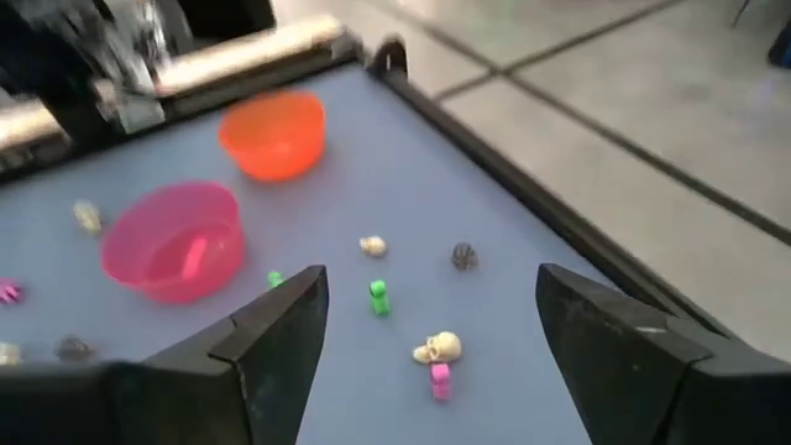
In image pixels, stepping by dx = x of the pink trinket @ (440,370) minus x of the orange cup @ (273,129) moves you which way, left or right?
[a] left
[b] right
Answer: b
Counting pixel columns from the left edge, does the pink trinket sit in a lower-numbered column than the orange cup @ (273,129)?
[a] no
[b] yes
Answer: a
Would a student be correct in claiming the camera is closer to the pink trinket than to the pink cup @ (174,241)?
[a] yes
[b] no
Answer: a
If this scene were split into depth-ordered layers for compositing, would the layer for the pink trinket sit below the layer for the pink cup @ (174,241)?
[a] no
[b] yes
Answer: a
